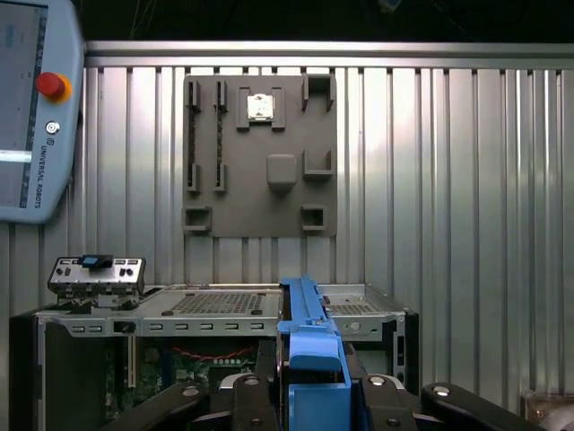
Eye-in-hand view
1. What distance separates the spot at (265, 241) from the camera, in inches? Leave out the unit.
19.0
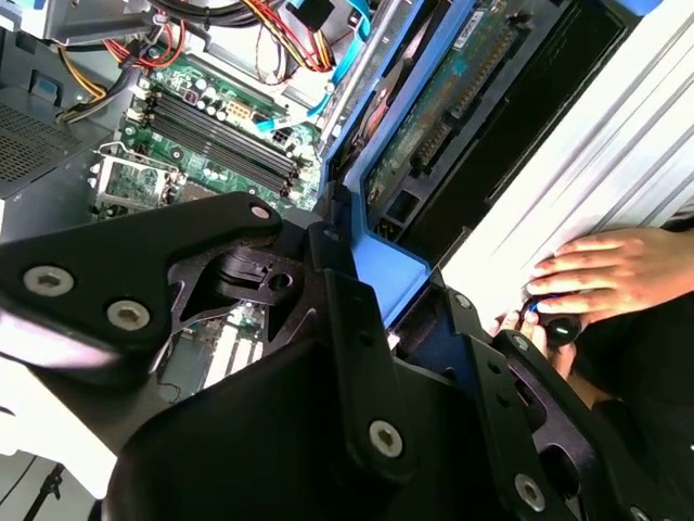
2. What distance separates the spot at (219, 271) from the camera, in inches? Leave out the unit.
4.1
